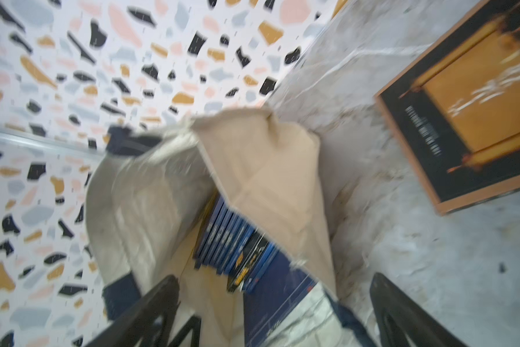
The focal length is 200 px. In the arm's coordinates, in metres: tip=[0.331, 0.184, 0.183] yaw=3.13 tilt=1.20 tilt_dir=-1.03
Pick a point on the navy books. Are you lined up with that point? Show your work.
Navy books: pixel (223, 238)
Spot straight below the gripper: (418, 281)
Offset right in the picture ~ -0.237 m
Offset up in the picture ~ 0.055 m
Picture right, in the arm's axes = (cos(yaw), sin(yaw)) = (cos(3.13), sin(3.13)) = (-1.000, 0.012)
Picture up, in the arm's axes = (-sin(yaw), cos(yaw)) = (-0.012, -1.000)
Move = offset right * picture right + offset up * picture up = -0.237 * (-1.000, 0.012) + 0.055 * (-0.012, -1.000) = (0.236, -0.058) m
New position = tip + move = (0.331, 0.184) + (0.236, -0.058) = (0.567, 0.126) m
Length of the move = sqrt(0.236**2 + (-0.058)**2) = 0.243 m
Lined up (within 0.02 m)? 0.243 >= 0.02, so no
